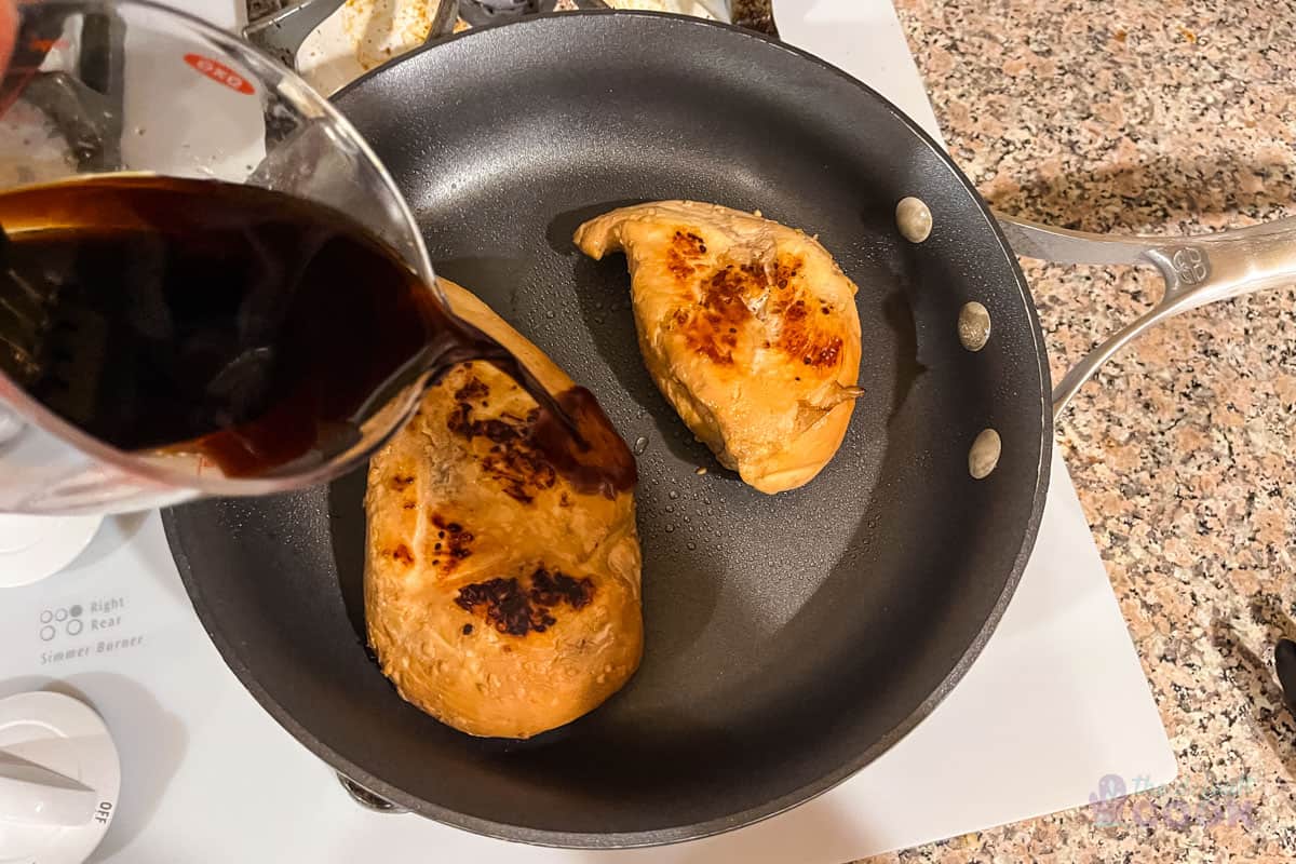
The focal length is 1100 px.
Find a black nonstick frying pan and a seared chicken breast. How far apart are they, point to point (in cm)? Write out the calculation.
Black nonstick frying pan: at (717, 551), depth ≈ 41.4 cm
Seared chicken breast: at (500, 556), depth ≈ 36.4 cm
Difference across the image ≈ 7.5 cm
Depth difference = 41.4 - 36.4 = 5.0 cm
Straight-line distance = sqrt(difference across the image^2 + depth difference^2) = sqrt(7.5^2 + 5.0^2) = 9.0 cm
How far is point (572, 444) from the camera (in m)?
0.38
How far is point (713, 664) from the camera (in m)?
0.41
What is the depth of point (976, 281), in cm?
42.2
